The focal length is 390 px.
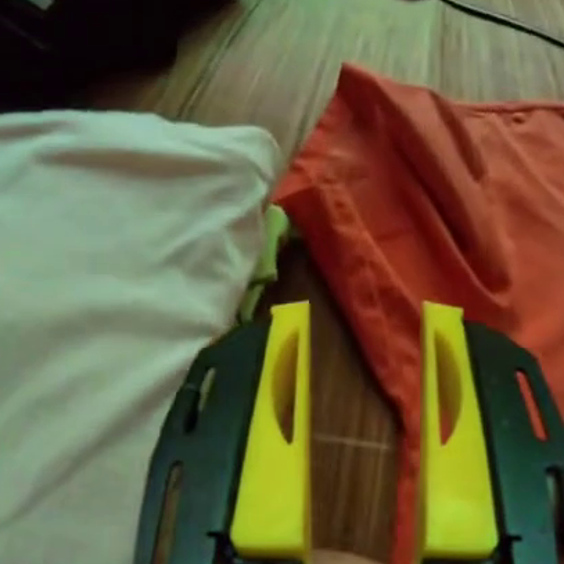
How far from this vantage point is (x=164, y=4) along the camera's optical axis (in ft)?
1.347

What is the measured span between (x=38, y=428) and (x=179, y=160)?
7.46 inches

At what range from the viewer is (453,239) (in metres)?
0.306

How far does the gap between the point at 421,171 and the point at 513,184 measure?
121mm

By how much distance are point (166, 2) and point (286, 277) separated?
38.0cm

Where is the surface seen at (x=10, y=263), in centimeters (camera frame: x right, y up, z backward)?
(-18.4, 1.5, -23.5)

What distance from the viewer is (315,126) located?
1.291ft

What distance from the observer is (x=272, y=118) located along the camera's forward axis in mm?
403

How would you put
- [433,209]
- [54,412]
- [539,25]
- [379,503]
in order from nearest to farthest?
[54,412] → [379,503] → [433,209] → [539,25]

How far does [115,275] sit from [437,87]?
408mm

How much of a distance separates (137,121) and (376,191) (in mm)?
214

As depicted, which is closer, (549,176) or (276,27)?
(549,176)

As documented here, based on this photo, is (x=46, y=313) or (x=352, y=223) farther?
(x=352, y=223)

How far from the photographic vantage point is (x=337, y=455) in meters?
0.271

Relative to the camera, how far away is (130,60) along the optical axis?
435 mm

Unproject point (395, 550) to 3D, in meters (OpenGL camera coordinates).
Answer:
(0.076, -0.198, -0.236)

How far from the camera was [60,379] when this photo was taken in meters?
0.214

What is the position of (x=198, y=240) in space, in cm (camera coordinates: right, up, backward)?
(-5.2, 2.6, -24.5)

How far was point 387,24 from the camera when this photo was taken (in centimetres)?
47.0

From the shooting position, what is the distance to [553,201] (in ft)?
1.137

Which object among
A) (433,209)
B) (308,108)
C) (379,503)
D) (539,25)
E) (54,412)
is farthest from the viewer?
(539,25)

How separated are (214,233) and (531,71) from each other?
516 mm

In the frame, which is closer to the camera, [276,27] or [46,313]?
[46,313]
